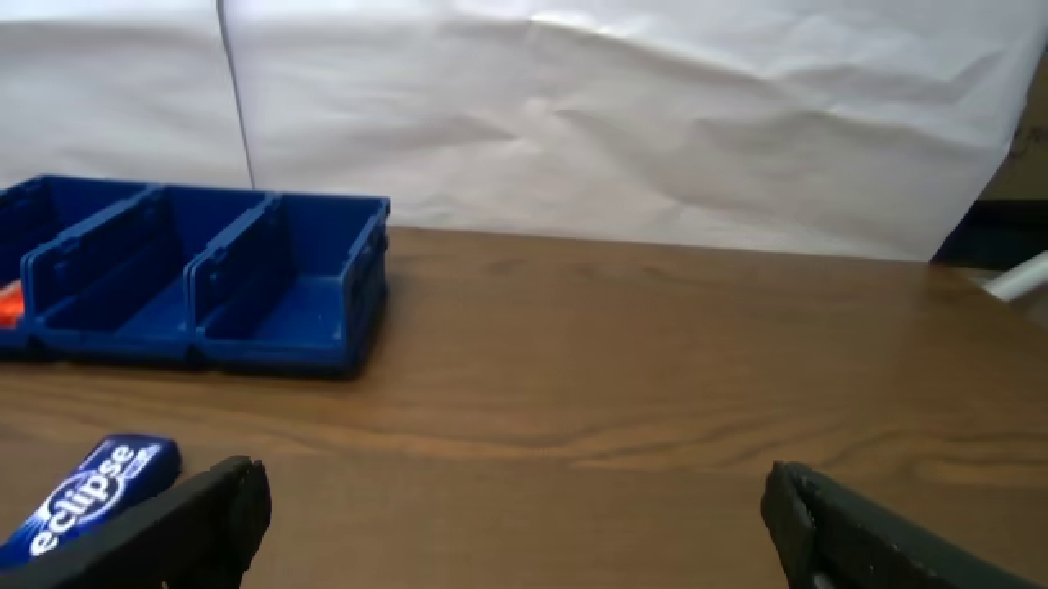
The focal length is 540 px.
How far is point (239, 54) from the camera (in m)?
0.519
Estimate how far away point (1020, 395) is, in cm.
42.8
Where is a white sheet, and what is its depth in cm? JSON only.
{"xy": [788, 125], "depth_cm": 56.1}
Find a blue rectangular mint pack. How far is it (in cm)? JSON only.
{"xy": [128, 468], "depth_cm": 26.9}
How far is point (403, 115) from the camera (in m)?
0.549
